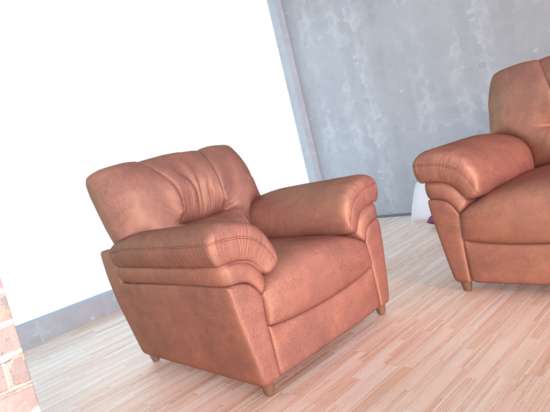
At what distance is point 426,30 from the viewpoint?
12.2ft

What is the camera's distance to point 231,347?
162 cm

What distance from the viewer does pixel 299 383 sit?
1660mm

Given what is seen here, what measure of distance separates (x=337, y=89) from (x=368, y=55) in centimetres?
45

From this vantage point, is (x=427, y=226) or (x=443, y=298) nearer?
(x=443, y=298)

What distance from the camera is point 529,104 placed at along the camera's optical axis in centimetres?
239

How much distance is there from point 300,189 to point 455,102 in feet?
6.83

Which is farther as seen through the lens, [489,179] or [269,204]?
[269,204]

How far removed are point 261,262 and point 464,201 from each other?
97 cm

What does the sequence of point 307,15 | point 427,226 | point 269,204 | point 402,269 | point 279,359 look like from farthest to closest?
point 307,15 > point 427,226 > point 402,269 > point 269,204 > point 279,359

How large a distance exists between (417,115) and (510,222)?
88.6 inches

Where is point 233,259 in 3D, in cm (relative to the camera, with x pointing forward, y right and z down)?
(153, -13, 17)

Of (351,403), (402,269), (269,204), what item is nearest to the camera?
(351,403)

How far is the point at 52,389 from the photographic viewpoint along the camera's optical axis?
84.8 inches

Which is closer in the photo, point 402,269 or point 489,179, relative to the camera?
point 489,179

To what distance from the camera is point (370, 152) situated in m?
4.37

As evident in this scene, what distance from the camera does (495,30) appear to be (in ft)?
11.1

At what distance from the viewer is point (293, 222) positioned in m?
2.15

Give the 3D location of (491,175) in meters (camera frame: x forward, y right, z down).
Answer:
(2.03, 0.92, -0.13)

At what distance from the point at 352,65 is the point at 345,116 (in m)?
0.46

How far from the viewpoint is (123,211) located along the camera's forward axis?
2.02 metres

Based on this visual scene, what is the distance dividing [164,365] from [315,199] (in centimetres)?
100

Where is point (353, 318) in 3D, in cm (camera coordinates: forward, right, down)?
(192, 32, 45)
